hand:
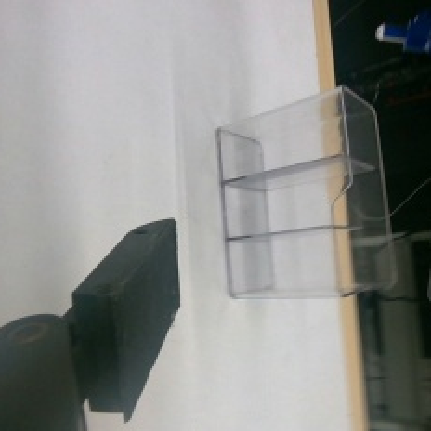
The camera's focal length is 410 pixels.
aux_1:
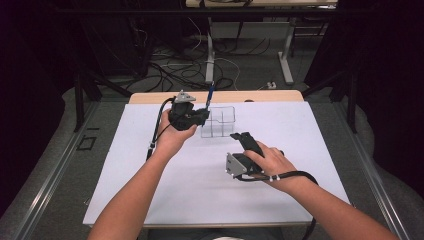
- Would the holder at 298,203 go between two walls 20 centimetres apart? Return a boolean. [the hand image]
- true
